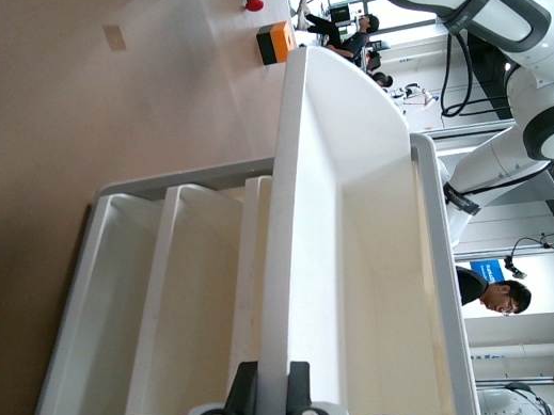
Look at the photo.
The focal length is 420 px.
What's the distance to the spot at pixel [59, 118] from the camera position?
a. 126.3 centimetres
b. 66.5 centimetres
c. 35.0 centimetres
c. 35.0 centimetres
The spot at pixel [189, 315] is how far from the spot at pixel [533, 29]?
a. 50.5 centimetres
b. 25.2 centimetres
a. 50.5 centimetres
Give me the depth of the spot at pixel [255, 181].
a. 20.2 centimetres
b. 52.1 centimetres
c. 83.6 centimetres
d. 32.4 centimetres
d. 32.4 centimetres
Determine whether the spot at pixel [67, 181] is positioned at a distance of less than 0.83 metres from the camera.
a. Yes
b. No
a. Yes
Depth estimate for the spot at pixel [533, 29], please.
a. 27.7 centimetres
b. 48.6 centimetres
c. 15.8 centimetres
b. 48.6 centimetres
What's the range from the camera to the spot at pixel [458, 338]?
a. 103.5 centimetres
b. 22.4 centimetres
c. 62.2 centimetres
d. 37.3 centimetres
b. 22.4 centimetres
